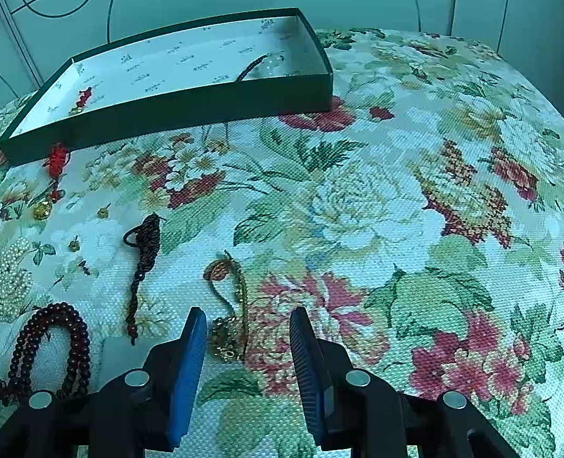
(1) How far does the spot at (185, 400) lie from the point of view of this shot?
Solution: 76 millimeters
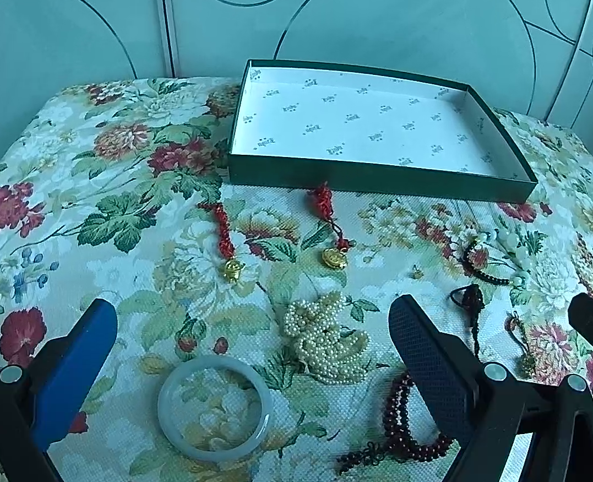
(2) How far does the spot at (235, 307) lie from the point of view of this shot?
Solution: 233 millimeters
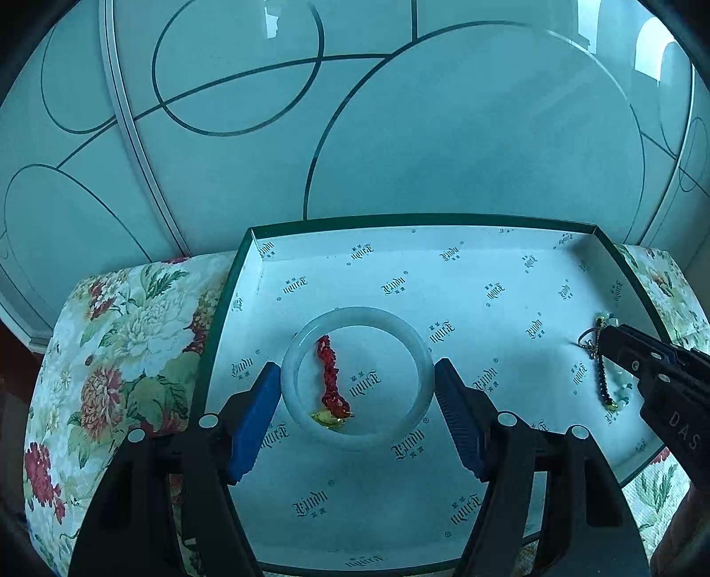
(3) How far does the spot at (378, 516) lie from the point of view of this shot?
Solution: 101 millimeters
